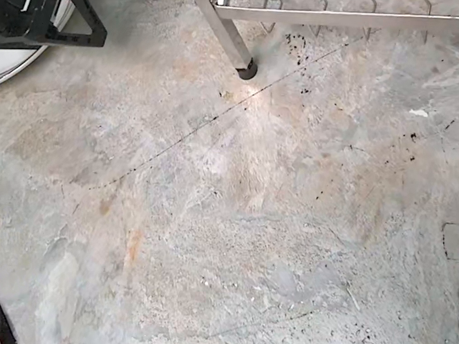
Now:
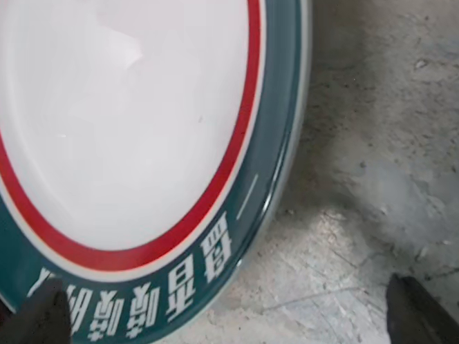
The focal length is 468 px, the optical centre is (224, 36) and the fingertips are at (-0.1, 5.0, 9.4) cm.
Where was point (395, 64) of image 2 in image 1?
[296, 222]
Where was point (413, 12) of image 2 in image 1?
[307, 203]
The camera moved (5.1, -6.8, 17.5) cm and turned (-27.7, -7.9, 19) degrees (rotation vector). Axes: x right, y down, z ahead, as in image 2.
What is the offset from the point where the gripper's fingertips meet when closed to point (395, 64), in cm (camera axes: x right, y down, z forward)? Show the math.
Same point in image 1: (296, 222)
Lens distortion: small, but non-square pixels can throw off triangulation
Depth ≈ 12.3 cm
Right of the camera = (x - centre x) × depth / focal length = (395 - 224) × 12.3 / 468 = 4.5 cm
Down from the camera = (y - centre y) × depth / focal length = (64 - 36) × 12.3 / 468 = 0.7 cm
From the fingertips = (right, down, depth) - fingertips = (4.5, 0.7, 12.3) - (-0.1, 5.0, 9.4) = (4.6, -4.3, 2.9) cm
Would closing now pinch that exact spot? no
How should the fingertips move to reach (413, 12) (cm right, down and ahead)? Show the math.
Same point in image 1: (307, 203)
Lens distortion: small, but non-square pixels can throw off triangulation
Depth ≈ 12.1 cm
Right of the camera = (x - centre x) × depth / focal length = (413 - 224) × 12.1 / 468 = 4.9 cm
Down from the camera = (y - centre y) × depth / focal length = (12 - 36) × 12.1 / 468 = -0.6 cm
From the fingertips = (right, down, depth) - fingertips = (4.9, -0.6, 12.1) - (-0.1, 5.0, 9.4) = (5.0, -5.6, 2.7) cm
Would closing now pinch that exact spot? no
